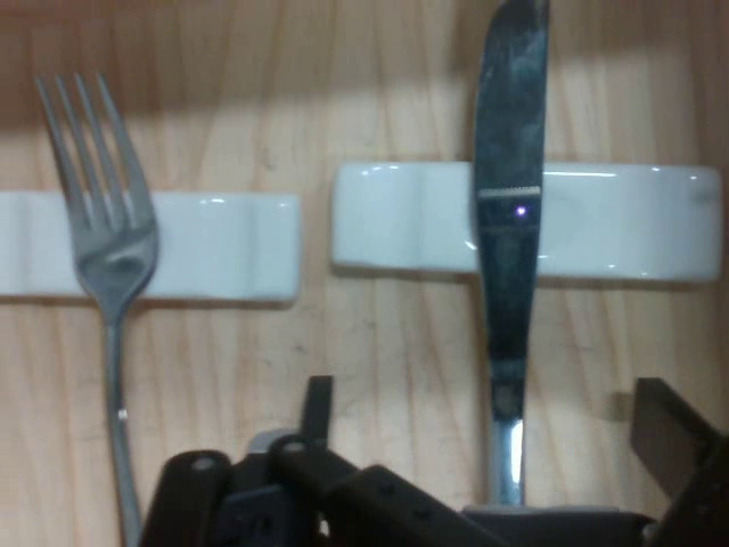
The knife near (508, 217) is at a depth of 21.3 cm.
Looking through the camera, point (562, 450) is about 22.0 cm away.
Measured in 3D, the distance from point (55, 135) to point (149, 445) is 10.9 cm.
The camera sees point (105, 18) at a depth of 23.4 cm.
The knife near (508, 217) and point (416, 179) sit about 3.1 cm from each other.
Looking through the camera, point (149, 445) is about 23.4 cm away.
